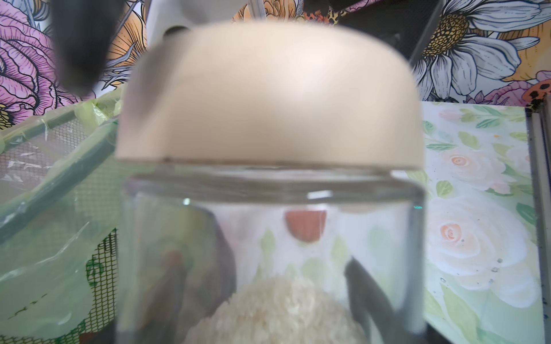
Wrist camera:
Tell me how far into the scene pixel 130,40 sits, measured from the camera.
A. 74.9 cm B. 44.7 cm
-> B. 44.7 cm
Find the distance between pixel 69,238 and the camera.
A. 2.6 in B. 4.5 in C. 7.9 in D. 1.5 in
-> B. 4.5 in
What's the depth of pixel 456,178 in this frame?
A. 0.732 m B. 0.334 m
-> B. 0.334 m
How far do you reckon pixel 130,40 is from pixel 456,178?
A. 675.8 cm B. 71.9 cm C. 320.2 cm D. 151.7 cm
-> B. 71.9 cm
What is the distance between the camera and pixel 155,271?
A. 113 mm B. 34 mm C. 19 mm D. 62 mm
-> D. 62 mm
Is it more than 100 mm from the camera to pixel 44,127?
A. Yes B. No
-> A. Yes
